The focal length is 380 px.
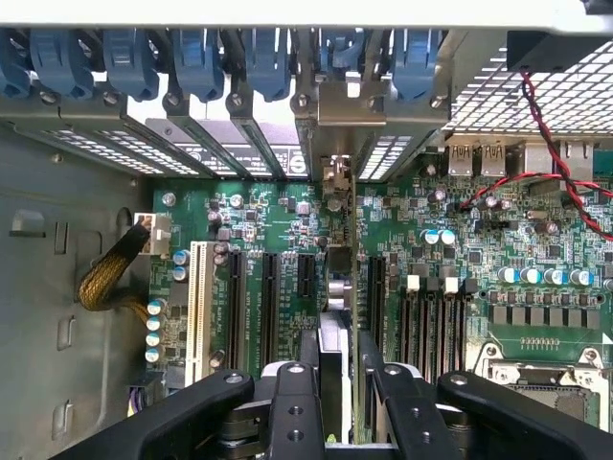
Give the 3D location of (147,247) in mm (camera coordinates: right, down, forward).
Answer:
(-85, 7, 203)

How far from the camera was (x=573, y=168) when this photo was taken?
0.189 metres

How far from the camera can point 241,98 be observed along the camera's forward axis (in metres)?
0.116

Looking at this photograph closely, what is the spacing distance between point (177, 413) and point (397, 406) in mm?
52

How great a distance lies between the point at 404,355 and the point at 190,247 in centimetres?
14.0

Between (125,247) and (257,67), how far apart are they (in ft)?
0.348

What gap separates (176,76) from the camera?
11.5cm

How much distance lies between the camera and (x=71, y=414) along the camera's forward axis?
17.1 cm

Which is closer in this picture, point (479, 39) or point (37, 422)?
point (479, 39)

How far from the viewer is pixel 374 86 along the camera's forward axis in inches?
4.45

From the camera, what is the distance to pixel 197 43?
0.101 metres

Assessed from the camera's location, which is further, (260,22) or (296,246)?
(296,246)

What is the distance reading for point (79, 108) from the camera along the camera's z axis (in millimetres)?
118

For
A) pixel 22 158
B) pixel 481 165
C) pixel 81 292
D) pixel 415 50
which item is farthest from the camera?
pixel 481 165

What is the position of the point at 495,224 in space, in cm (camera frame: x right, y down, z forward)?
(10.9, -0.6, 21.4)

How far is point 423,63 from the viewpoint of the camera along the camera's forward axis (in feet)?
0.327

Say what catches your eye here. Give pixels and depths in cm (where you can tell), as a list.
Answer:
- blue retention clips (192,61): 10.3 cm
- gpu (337,287)

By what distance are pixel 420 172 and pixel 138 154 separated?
152 mm
